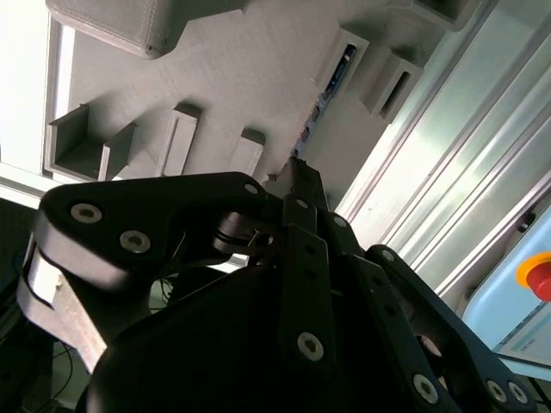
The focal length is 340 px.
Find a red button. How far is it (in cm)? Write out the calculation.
Location: (538, 279)
Opposite edges: (538, 265), (538, 297)
Apparent span = 297 - 265 = 32 px
Actual span ≈ 2.3 cm
Distance from the camera = focal length × actual span / apparent span = 340 × 2.3 / 32 = 24.4 cm
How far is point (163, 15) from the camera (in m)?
0.08
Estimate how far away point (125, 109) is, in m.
0.23
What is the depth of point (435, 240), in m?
0.29
